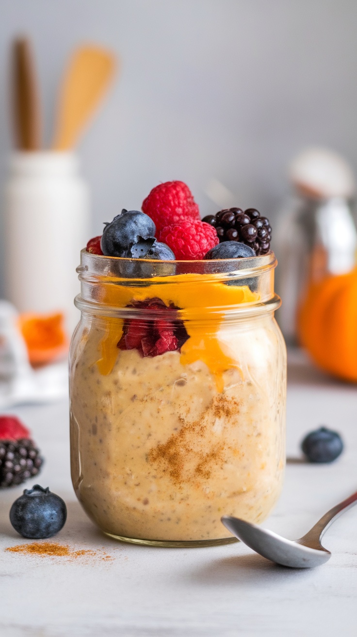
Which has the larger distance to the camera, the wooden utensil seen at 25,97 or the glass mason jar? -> wooden utensil
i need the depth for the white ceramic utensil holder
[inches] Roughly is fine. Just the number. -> 30
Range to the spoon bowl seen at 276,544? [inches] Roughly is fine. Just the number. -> 14
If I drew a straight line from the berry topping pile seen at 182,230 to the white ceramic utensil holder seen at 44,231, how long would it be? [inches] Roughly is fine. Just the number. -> 16
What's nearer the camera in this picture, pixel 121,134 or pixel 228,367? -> pixel 228,367
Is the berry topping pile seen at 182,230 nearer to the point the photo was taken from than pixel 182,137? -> Yep
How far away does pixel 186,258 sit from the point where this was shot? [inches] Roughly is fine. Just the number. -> 15
